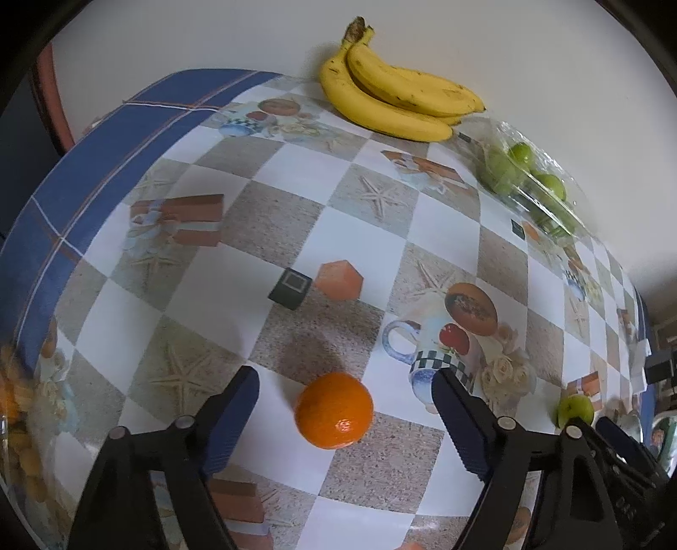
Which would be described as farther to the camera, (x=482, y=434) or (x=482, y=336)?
(x=482, y=336)

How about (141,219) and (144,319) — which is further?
(141,219)

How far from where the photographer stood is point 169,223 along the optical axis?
0.525 ft

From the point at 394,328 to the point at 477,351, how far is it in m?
0.067

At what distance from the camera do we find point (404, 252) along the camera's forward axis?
0.186m

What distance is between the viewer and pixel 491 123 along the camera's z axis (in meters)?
0.248

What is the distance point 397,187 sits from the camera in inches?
8.31

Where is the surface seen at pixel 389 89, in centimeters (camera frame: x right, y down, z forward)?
(4.8, -22.0, 20.6)

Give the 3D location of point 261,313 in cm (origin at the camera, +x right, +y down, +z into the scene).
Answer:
(-4.9, 1.0, 15.1)

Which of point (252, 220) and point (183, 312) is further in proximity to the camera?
point (252, 220)

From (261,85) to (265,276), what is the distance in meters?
0.308

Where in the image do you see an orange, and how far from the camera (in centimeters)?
[334, 409], 10.5 centimeters

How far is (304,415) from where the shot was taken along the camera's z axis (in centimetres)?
10.7

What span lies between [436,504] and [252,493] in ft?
0.382

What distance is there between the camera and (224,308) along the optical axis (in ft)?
0.483

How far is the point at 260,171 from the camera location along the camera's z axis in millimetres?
191

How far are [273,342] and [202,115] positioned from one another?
28.2cm

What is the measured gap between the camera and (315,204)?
0.187 m
